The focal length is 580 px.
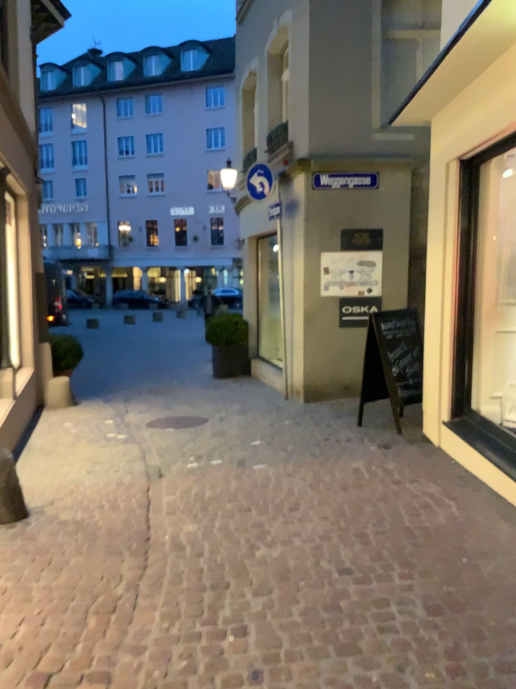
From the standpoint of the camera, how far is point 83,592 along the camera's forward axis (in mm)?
2773

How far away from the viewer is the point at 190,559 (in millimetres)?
3131

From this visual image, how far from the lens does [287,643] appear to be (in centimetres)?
231

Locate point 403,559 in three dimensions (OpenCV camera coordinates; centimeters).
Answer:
(76, 116, 301)

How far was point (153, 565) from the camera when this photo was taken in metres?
3.08

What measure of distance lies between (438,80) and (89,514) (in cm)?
397

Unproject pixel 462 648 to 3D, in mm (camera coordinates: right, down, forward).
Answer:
(794, 1203, 2229)

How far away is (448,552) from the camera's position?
309cm

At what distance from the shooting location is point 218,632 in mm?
2412

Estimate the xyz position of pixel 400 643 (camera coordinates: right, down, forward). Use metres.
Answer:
(0.57, 1.21, 2.28)

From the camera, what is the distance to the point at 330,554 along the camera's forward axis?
123 inches

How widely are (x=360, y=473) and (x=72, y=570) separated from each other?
2.38m

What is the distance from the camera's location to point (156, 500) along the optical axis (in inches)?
161

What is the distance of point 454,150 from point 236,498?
315cm

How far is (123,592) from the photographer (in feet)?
9.12
